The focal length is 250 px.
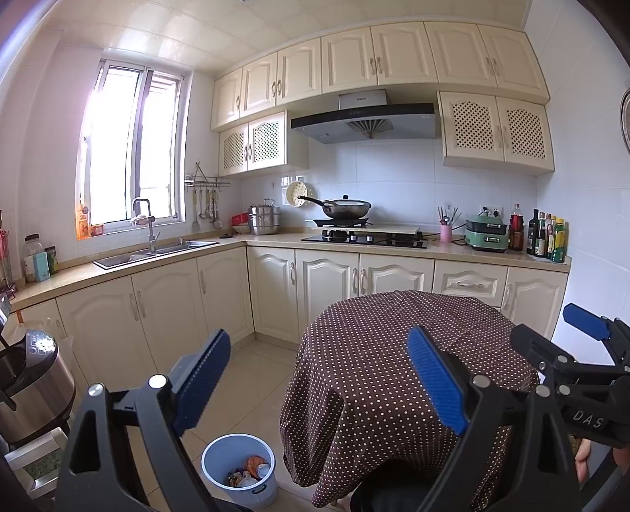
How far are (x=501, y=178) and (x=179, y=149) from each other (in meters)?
2.486

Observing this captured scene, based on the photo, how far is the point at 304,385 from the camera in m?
0.496

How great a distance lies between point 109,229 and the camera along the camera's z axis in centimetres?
123.5

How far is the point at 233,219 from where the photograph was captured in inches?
85.20

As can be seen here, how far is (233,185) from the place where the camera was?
7.237ft

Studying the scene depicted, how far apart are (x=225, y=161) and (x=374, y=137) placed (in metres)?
1.292

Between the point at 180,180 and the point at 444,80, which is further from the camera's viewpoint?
the point at 180,180

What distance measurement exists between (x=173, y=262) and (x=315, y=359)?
3.428ft

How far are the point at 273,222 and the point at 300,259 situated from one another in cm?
62.8

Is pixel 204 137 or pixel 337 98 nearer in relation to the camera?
pixel 337 98

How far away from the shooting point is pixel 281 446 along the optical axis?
84.7 centimetres

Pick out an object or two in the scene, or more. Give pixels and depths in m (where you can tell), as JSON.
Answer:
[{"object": "steel rice cooker", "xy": [33, 380]}, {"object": "counter", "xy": [252, 239], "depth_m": 1.682}, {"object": "wok", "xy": [348, 209], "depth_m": 1.533}, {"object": "sink", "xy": [157, 251]}, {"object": "pale blue waste bin", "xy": [240, 470]}, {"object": "brown polka-dot cloth", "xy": [400, 356], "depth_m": 0.446}]

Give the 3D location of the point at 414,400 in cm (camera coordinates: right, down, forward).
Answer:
(15.7, 22.8, 31.9)

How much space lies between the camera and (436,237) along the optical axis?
1.550 meters

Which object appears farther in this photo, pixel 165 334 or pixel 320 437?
pixel 165 334

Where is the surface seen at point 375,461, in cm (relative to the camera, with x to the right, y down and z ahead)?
(10.5, 35.7, 30.8)

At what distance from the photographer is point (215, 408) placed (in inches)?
41.69

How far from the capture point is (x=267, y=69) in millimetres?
1502
